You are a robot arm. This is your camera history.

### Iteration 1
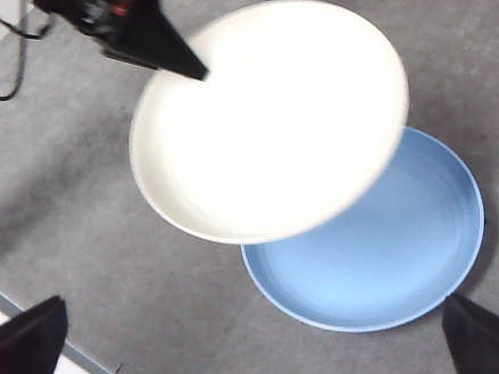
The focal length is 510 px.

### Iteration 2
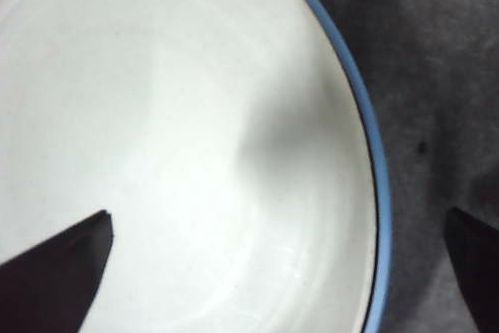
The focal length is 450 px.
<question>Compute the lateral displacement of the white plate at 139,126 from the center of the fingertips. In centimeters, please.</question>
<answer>left by 5.3 centimeters</answer>
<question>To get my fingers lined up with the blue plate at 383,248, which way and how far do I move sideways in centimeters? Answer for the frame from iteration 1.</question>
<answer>right by 10.7 centimeters</answer>
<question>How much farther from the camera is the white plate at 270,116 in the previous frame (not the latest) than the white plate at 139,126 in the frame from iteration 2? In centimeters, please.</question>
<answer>19.8 centimeters</answer>
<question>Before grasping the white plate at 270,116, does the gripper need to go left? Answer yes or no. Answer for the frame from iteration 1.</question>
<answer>no</answer>
